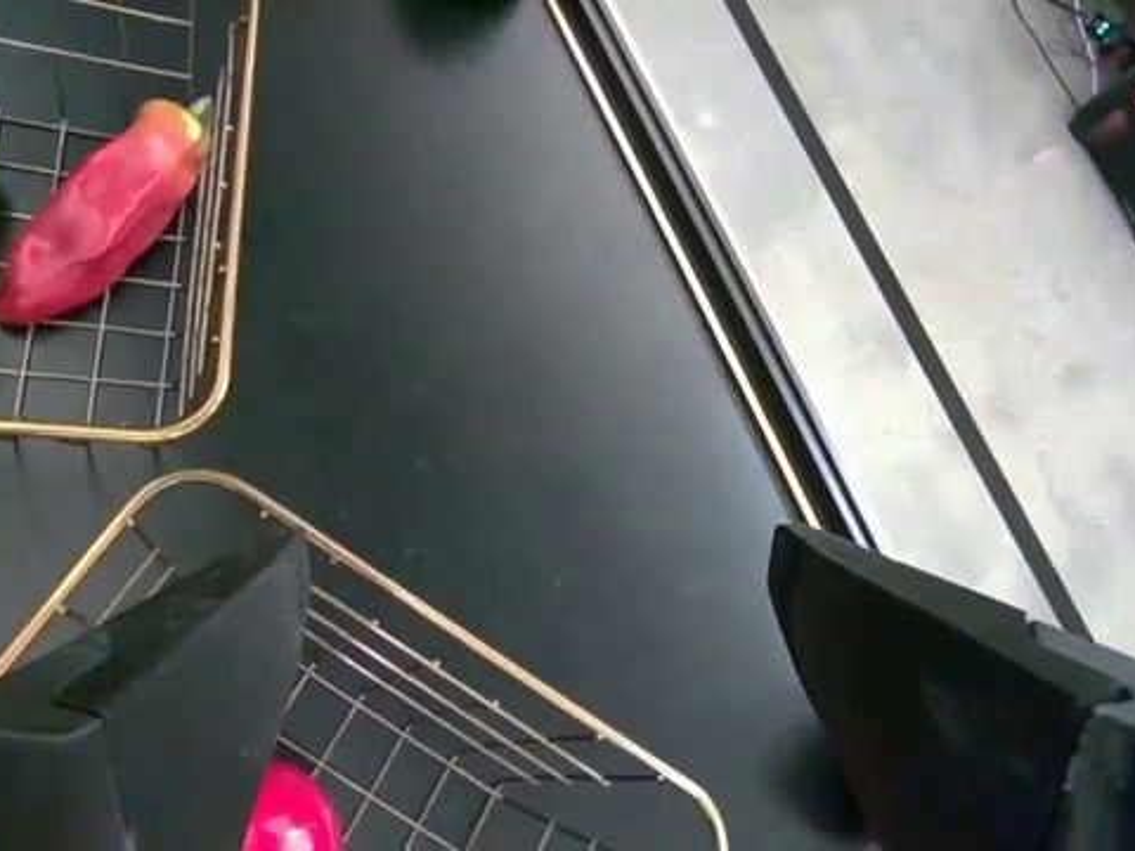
> With the gripper at the image centre, which of its sides is more likely to bump the red pepper seen at (98,211), right or left?
left
> Would cropping away the right half of the photo leave the red pepper seen at (98,211) in it?
yes
